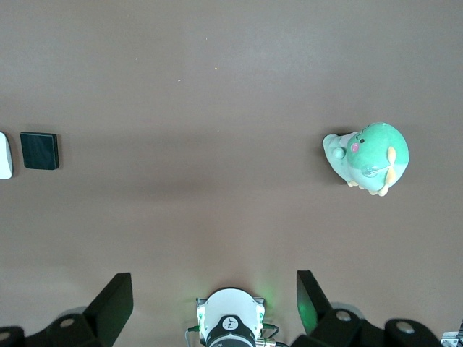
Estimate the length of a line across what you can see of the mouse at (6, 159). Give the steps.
Actual span ~ 9.8 cm
Edge pixels: (6, 137), (6, 178)
Span in pixels = 178 - 137 = 41 px
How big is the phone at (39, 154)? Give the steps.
Actual span ~ 8.6 cm
Edge pixels: (39, 132), (39, 169)
Span in pixels = 169 - 132 = 37 px
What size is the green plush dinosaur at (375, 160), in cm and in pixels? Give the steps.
Actual span ~ 15.8 cm
Edge pixels: (334, 171), (409, 151)
Span in pixels = sqrt((409 - 334)**2 + (171 - 151)**2) = 78 px
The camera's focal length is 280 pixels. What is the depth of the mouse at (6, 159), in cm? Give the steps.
Distance = focal length * actual span / span in pixels = 280 * 9.8 / 41 = 66.9 cm
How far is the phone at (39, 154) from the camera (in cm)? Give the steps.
Distance = focal length * actual span / span in pixels = 280 * 8.6 / 37 = 65.1 cm
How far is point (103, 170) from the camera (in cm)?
66.3
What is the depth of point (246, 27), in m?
0.57
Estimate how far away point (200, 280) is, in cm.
75.9
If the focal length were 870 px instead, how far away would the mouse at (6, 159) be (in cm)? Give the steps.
Distance = focal length * actual span / span in pixels = 870 * 9.8 / 41 = 208.0 cm
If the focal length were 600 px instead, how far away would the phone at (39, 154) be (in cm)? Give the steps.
Distance = focal length * actual span / span in pixels = 600 * 8.6 / 37 = 139.5 cm
